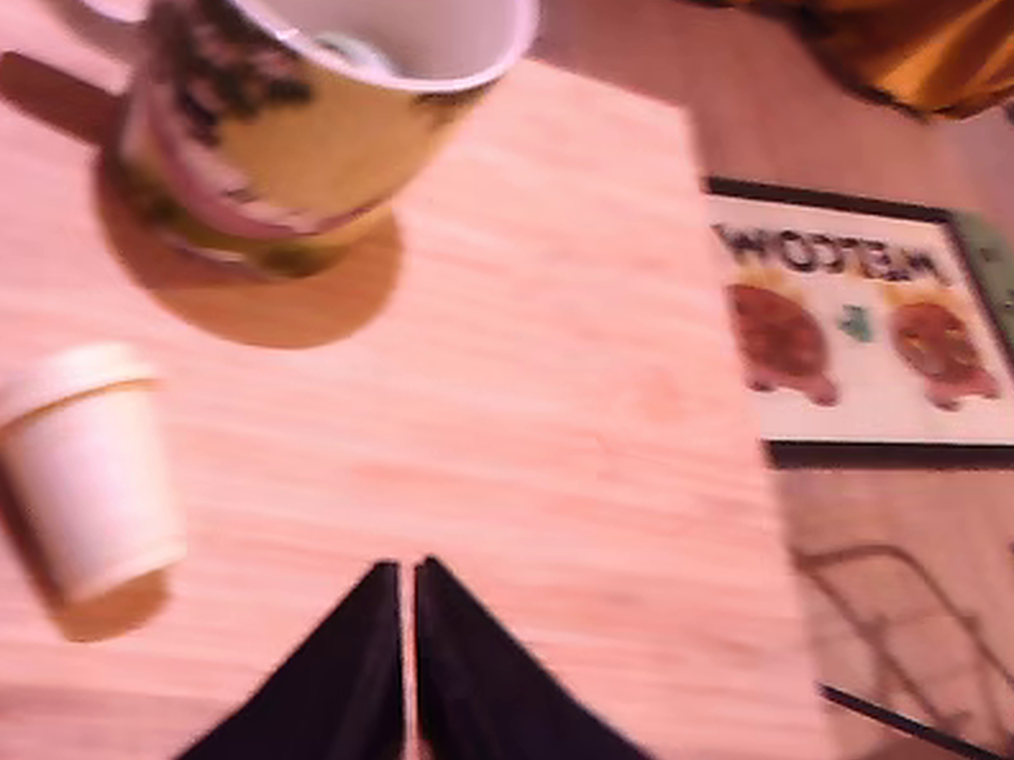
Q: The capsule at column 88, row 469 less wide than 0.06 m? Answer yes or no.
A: yes
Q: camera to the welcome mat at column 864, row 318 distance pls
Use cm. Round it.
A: Its depth is about 163 cm.
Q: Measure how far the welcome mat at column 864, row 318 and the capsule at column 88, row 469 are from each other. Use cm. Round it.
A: Looks like 161 cm.
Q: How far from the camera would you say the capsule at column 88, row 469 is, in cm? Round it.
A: About 21 cm.
